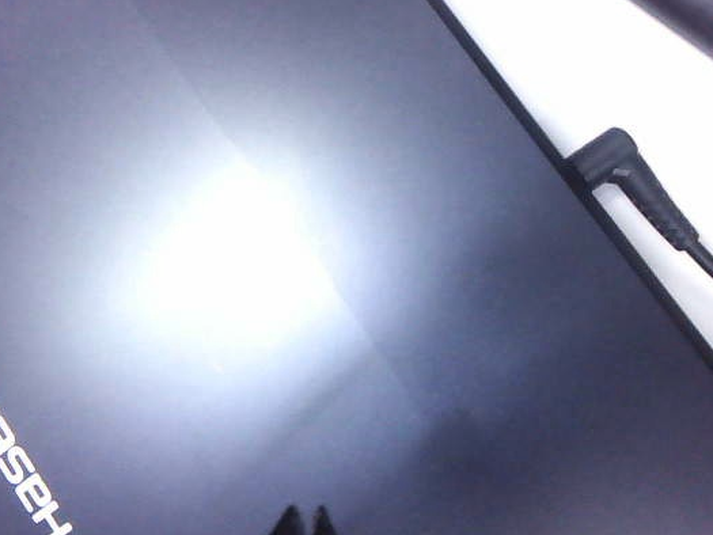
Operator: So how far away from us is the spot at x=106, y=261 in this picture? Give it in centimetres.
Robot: 17.2 centimetres
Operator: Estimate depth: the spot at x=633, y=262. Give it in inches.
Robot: 5.9 inches
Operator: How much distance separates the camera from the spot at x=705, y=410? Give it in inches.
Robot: 5.7 inches
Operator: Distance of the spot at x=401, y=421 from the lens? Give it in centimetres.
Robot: 15.6 centimetres
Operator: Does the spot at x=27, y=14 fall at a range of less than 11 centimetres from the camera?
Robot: no
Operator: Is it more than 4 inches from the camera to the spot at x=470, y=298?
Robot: yes
